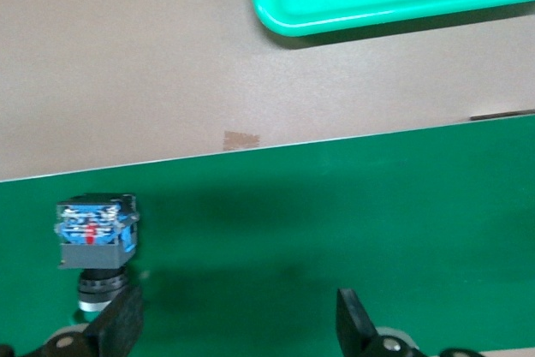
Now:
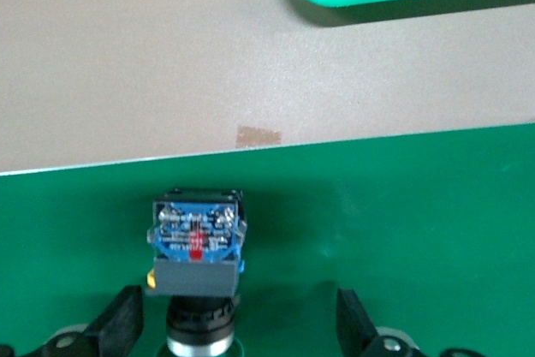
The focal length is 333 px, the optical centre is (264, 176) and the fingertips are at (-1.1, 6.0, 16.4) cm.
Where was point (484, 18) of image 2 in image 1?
[420, 38]
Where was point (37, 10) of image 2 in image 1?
[60, 42]
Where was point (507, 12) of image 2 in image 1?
[438, 33]
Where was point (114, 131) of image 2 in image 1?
[125, 139]
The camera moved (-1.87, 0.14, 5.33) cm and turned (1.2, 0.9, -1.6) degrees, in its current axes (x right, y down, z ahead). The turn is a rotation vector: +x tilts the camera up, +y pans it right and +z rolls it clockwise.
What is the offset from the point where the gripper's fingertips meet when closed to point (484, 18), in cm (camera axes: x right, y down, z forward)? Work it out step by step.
Match in image 1: (420, 38)
Lens distortion: small
Corrected for the turn = (420, 38) rotated by (-1.2, -0.9, 1.6) degrees = (416, 51)
Shift in x = 416 - 484 = -68 px
Pixels from centre = 416 - 264 = 152 px
Depth = (focal length * move right - pixels from centre * move ahead) / shift = (333 * (-1.87) - 152 * 5.33) / (-68) = (-622.71 - 810.16) / (-68) = -1432.87 / (-68) = 21.1 cm
Right of the camera: about 14.2 cm
Down from the camera: about -10.1 cm
From the fingertips = (right, down, depth) - fingertips = (14.2, -10.1, 21.1) - (-1.1, 6.0, 16.4) = (15.3, -16.1, 4.7) cm
Between the fingers? no
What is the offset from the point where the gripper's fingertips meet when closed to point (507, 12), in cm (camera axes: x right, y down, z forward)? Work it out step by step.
Match in image 1: (438, 33)
Lens distortion: small
Corrected for the turn = (438, 33) rotated by (-1.2, -0.9, 1.6) degrees = (434, 47)
Shift in x = 434 - 507 = -73 px
Pixels from centre = 434 - 264 = 170 px
Depth = (focal length * move right - pixels from centre * move ahead) / shift = (333 * (-1.87) - 170 * 5.33) / (-73) = (-622.71 - 906.1) / (-73) = -1528.81 / (-73) = 20.9 cm
Right of the camera: about 15.4 cm
Down from the camera: about -10.4 cm
From the fingertips = (right, down, depth) - fingertips = (15.4, -10.4, 20.9) - (-1.1, 6.0, 16.4) = (16.5, -16.4, 4.5) cm
Between the fingers? no
